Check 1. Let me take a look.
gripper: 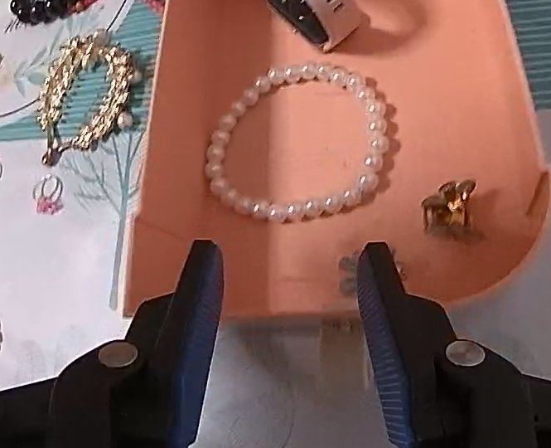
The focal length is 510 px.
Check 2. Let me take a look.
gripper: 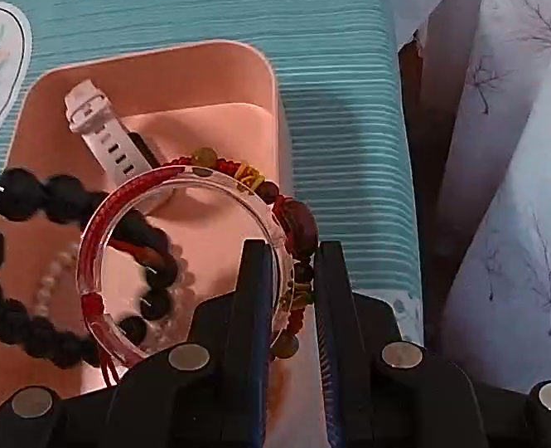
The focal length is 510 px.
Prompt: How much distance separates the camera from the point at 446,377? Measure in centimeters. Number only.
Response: 7.8

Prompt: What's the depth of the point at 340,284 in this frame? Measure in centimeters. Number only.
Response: 10.5

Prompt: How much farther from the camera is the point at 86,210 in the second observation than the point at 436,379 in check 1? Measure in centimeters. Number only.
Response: 7.1

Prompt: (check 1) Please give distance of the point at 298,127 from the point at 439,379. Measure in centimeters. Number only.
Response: 14.6

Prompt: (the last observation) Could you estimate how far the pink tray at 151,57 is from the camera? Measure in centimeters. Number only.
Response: 23.0

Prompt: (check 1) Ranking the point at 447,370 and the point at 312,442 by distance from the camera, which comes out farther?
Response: point at 312,442

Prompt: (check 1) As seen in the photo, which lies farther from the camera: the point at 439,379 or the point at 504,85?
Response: point at 504,85

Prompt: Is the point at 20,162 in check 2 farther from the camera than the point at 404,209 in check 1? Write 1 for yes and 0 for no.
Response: 1

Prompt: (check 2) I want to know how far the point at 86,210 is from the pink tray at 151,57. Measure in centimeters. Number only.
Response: 11.1

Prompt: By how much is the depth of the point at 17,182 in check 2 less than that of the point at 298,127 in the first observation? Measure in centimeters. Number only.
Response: 7.7

